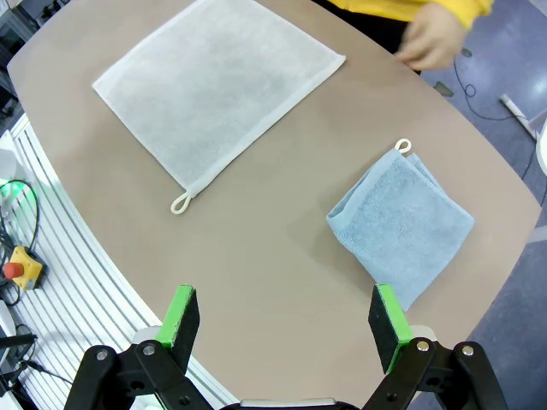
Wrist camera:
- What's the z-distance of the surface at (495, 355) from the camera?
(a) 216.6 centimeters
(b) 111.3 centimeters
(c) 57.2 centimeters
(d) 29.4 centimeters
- b
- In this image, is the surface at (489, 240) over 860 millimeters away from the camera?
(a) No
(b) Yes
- a
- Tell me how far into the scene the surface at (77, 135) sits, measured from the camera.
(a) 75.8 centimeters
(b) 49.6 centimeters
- b
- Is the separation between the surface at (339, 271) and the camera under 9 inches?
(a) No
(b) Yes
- a
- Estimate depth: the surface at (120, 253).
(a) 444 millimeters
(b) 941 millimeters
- a
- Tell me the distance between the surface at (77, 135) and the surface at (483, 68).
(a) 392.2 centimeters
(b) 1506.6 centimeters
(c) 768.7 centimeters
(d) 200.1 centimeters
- d
